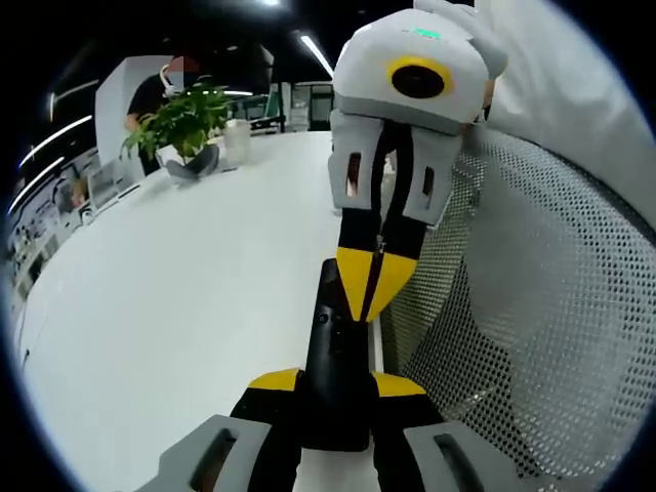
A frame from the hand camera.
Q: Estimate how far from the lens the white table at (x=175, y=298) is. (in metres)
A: approx. 0.167 metres
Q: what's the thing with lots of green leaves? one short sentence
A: It's a potted plant.
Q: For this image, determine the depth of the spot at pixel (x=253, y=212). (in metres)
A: approx. 0.300 metres
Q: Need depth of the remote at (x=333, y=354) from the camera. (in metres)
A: approx. 0.122 metres
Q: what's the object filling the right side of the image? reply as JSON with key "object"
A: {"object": "mesh basket"}
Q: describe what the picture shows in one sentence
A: A wrist-camera view of a gripper with yellow-tipped fingers at a long black object on a white table, with a second similar gripper above it, a mesh basket on the right and a potted plant in the background.
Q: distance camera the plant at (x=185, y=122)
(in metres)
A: approx. 0.394 metres
